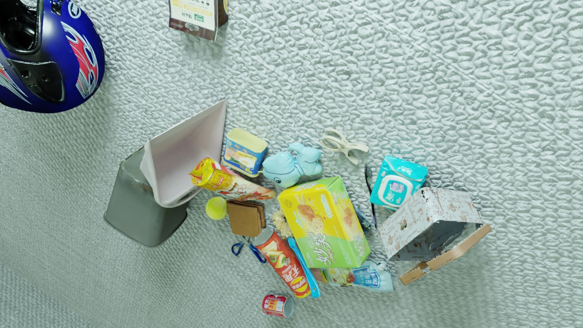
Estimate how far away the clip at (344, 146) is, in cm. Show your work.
Opposite edges: (325, 129), (367, 151)
Actual size across the line of sight ≈ 10.2 cm
Apparent size = √((367 - 325)² + (151 - 129)²) = 47 px
Focal length ≈ 420 px
Depth = focal length × actual size / apparent size = 420 × 10.2 / 47 = 91.1 cm
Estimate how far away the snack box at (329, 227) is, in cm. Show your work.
Opposite edges: (306, 182), (344, 267)
Actual size across the line of sight ≈ 22.4 cm
Apparent size = √((344 - 306)² + (267 - 182)²) = 93 px
Depth = focal length × actual size / apparent size = 420 × 22.4 / 93 = 101.2 cm
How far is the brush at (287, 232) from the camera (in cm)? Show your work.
Opposite edges: (275, 212), (317, 297)
Actual size across the line of sight ≈ 24.7 cm
Apparent size = √((317 - 275)² + (297 - 212)²) = 95 px
Depth = focal length × actual size / apparent size = 420 × 24.7 / 95 = 109.2 cm
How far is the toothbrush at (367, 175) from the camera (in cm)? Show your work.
Opposite edges: (368, 165), (374, 227)
Actual size across the line of sight ≈ 14.2 cm
Apparent size = √((374 - 368)² + (227 - 165)²) = 62 px
Depth = focal length × actual size / apparent size = 420 × 14.2 / 62 = 96.2 cm
